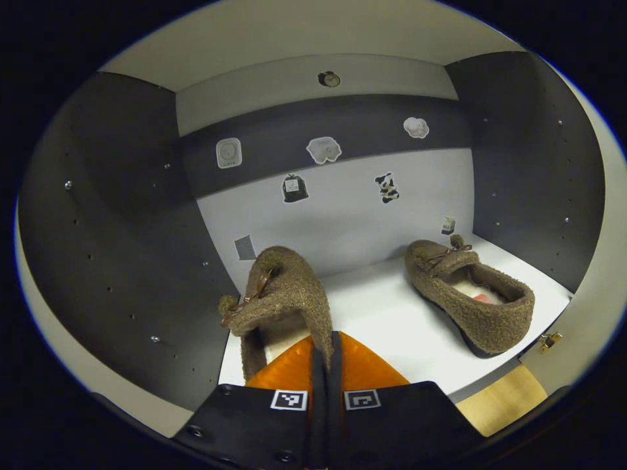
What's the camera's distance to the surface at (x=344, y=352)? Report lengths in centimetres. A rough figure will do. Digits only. 10
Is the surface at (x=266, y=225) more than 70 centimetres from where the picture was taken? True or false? False
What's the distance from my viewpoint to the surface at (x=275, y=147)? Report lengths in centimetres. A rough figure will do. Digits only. 28
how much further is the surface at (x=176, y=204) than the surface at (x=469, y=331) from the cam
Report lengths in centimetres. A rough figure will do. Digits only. 9
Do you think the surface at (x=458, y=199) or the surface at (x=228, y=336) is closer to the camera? surface at (x=228, y=336)
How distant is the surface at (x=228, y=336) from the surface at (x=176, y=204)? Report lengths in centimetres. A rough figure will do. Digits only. 23
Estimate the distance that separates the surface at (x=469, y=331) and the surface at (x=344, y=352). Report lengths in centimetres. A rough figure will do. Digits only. 15
